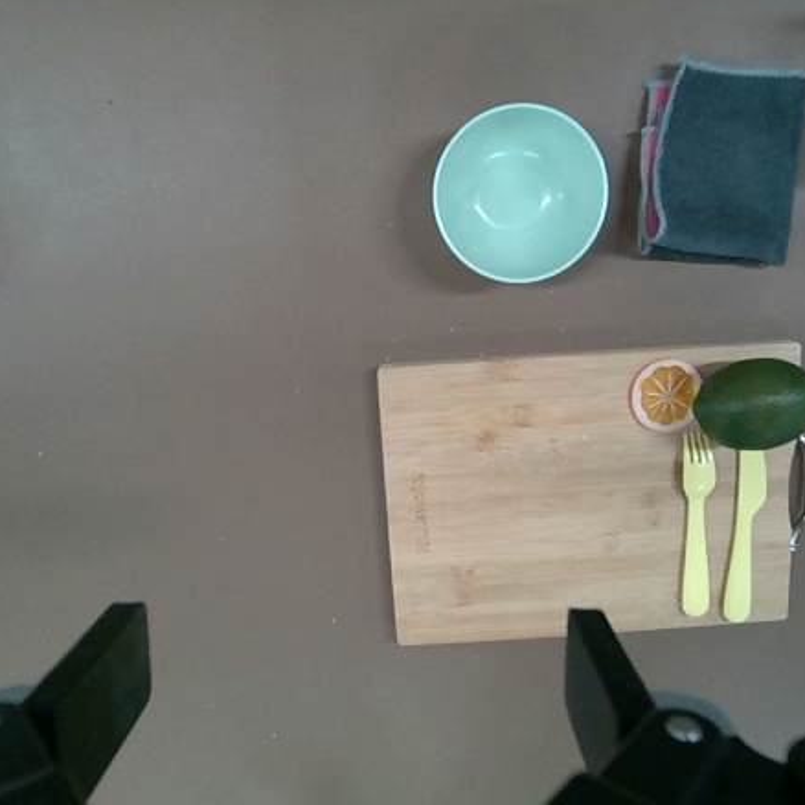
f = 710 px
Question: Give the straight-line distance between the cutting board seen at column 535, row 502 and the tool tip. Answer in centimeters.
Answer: Approximately 42.2 cm.

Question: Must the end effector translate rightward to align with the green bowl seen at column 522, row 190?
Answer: Yes

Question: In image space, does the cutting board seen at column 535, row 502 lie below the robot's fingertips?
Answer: No.

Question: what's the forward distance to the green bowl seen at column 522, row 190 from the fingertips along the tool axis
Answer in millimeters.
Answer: Approx. 378 mm.

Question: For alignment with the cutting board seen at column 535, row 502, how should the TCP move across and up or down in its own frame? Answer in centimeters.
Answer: Right by 11.4 cm, then down by 9.5 cm.

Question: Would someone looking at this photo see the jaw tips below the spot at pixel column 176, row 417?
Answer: Yes.

